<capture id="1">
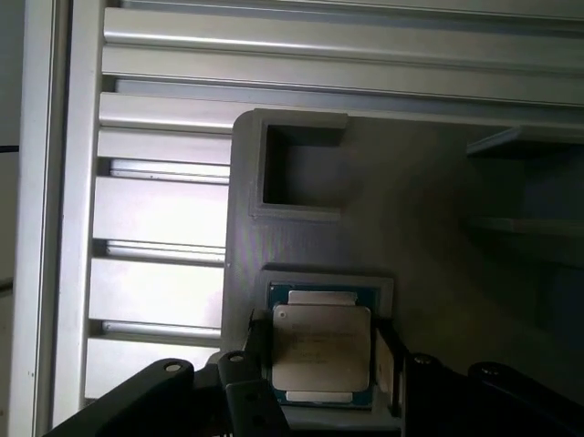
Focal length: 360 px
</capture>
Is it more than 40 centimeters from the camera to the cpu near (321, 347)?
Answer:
No
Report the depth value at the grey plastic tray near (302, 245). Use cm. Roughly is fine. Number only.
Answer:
16
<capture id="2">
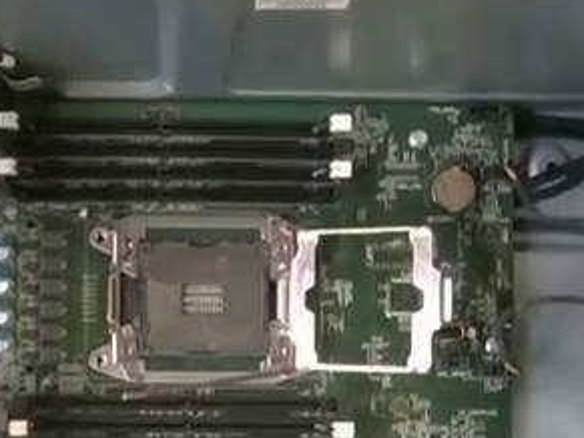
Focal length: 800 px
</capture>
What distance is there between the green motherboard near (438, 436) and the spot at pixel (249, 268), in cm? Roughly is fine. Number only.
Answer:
12
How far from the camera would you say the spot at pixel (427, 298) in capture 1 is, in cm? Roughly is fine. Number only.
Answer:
17
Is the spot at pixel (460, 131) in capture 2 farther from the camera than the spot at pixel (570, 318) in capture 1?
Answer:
Yes
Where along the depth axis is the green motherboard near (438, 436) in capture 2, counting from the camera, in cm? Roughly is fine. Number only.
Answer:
37
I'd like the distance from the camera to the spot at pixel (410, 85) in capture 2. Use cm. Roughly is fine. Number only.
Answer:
37
